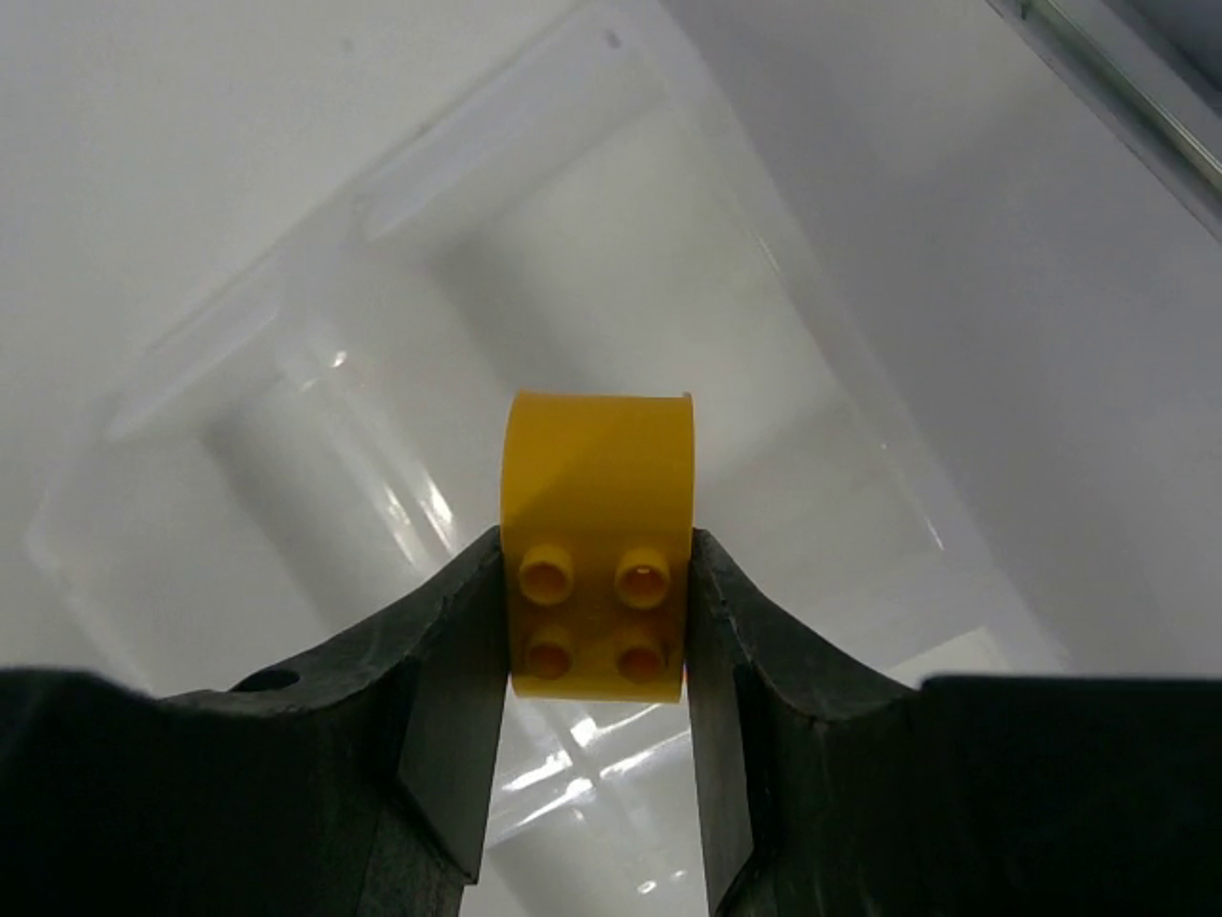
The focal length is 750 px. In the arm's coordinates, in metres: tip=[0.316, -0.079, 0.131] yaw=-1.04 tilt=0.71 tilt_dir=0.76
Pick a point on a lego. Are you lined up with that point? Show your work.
Lego: pixel (600, 467)
Spot straight below the gripper: (599, 547)
Offset right in the image ≈ 0.005 m
Offset up in the image ≈ 0.020 m
Image right, in the arm's axes = (cos(yaw), sin(yaw)) = (cos(-1.04), sin(-1.04)) = (0.506, -0.862)
Image up, in the arm's axes = (-sin(yaw), cos(yaw)) = (0.862, 0.506)
Move = offset right × image right + offset up × image up = 0.005 × (0.506, -0.862) + 0.020 × (0.862, 0.506) = (0.020, 0.006) m
Goal = tip + move = (0.316, -0.079) + (0.020, 0.006) = (0.336, -0.073) m
Distance to move = √(0.020² + 0.006²) = 0.021 m
Lined up (within 0.02 m)? 0.021 ≥ 0.02, so no
